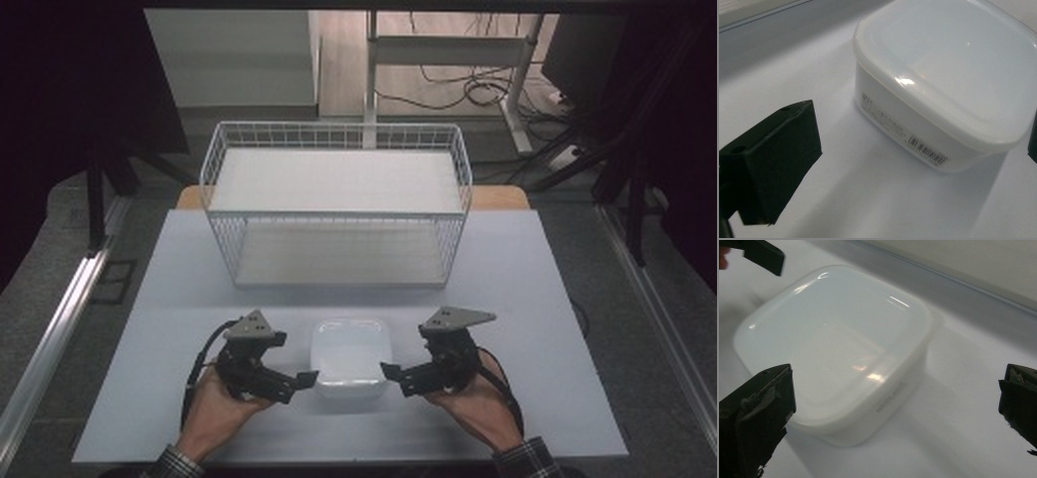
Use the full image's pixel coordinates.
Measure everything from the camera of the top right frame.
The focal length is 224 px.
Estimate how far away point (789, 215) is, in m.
0.125
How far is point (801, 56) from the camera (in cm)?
18.5
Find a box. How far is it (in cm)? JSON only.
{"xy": [951, 77], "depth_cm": 12.5}
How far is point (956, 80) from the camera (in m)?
0.125
